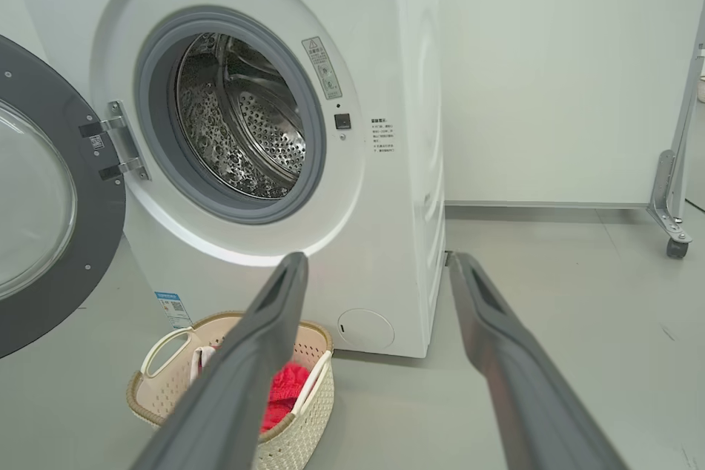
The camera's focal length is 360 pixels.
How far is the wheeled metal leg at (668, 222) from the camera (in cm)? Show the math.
Actual span ≈ 25.2 cm
Edge pixels: (658, 162), (675, 258)
Span in pixels = √((675 − 658)² + (258 − 162)²) = 97 px
Distance = focal length × actual span / span in pixels = 360 × 25.2 / 97 = 93.5 cm
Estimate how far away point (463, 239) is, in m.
1.056
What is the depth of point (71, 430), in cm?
61.0
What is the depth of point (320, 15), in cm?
41.5
